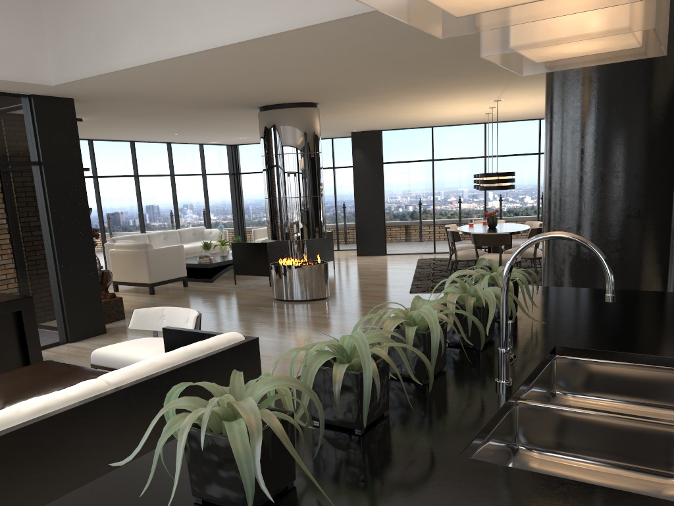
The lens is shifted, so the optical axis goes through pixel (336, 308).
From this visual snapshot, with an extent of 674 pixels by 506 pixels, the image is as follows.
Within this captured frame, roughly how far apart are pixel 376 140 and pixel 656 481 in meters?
12.0

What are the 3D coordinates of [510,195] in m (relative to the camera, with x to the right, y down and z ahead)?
(3.72, -2.43, 12.47)

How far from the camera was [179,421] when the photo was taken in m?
1.03

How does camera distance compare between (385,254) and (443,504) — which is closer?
(443,504)

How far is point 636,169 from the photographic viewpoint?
3586mm

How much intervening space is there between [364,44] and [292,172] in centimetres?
337

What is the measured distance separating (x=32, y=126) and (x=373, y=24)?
409 centimetres

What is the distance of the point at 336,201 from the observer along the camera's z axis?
14374 mm

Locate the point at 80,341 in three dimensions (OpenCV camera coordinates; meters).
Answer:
(-3.00, 0.38, 6.79)

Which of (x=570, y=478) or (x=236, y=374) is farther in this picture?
(x=570, y=478)

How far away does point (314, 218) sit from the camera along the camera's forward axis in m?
8.17

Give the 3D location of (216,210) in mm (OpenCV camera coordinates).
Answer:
(-2945, -2406, 14243)

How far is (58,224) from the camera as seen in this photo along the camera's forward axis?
21.3 feet

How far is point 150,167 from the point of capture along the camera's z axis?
12480 mm

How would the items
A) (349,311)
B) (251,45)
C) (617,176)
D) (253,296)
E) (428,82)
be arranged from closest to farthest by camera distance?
(617,176) → (251,45) → (428,82) → (349,311) → (253,296)

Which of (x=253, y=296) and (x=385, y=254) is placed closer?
(x=253, y=296)

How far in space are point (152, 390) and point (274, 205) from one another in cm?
566

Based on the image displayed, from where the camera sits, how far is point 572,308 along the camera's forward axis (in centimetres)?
244

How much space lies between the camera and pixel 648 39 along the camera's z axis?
2230 mm

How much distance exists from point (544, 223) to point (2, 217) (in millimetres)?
5364

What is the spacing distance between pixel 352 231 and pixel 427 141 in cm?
300

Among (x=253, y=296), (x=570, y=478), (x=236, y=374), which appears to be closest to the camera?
(x=236, y=374)

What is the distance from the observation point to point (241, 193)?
48.3 ft
